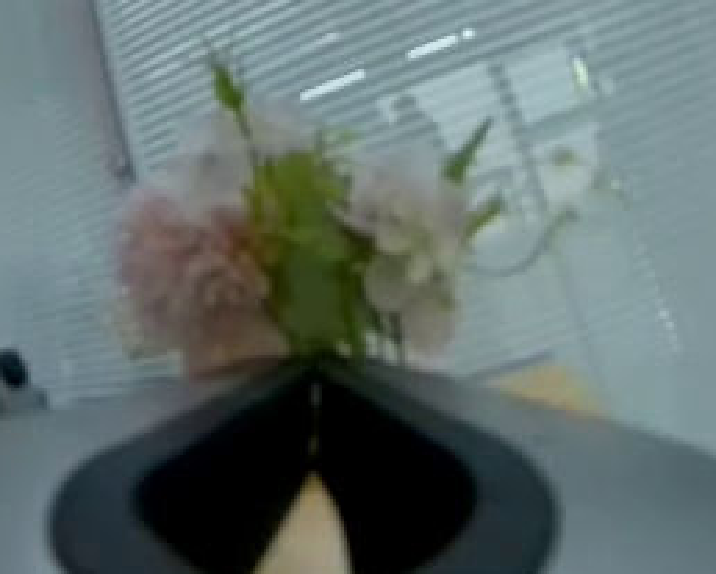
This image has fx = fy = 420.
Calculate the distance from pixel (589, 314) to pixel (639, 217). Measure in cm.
15.0
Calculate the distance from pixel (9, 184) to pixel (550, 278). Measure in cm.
94.1
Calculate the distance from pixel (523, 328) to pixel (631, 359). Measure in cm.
17.6
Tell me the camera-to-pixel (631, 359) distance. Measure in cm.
58.7
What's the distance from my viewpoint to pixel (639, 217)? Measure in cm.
53.0
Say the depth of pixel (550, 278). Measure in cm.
56.8
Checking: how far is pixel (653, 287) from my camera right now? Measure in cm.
55.4
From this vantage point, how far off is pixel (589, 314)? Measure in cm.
57.6
